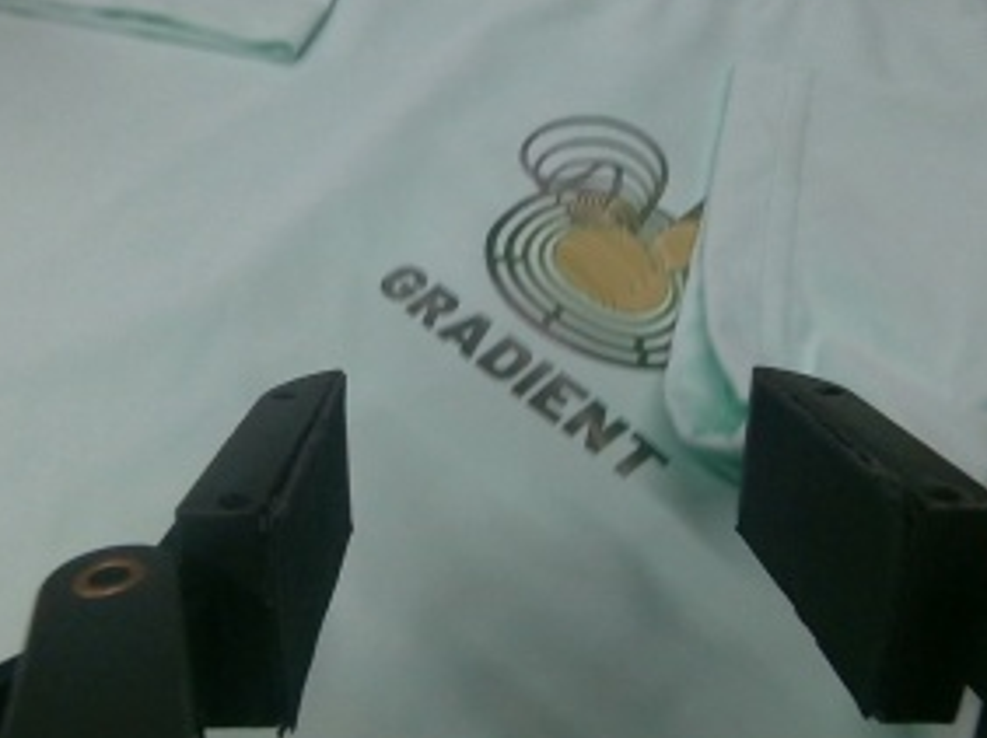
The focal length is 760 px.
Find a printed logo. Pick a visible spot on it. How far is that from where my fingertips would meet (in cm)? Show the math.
Where the fingertips would meet: pixel (534, 414), depth ≈ 11.2 cm
Printed logo: pixel (586, 243), depth ≈ 16.8 cm
Forward = object depth − fingertip depth = 16.8 − 11.2 = 5.6 cm
Right of the fingertips ≈ 1.6 cm
Down from the fingertips ≈ -3.5 cm
Distance = √(forward² + right² + down²) = √(5.6² + 1.6² + (-3.5)²) = 6.8 cm
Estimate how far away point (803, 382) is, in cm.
9.0
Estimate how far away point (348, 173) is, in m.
0.180
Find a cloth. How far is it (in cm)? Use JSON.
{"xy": [85, 229], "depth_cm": 17.2}
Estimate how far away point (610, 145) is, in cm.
18.5
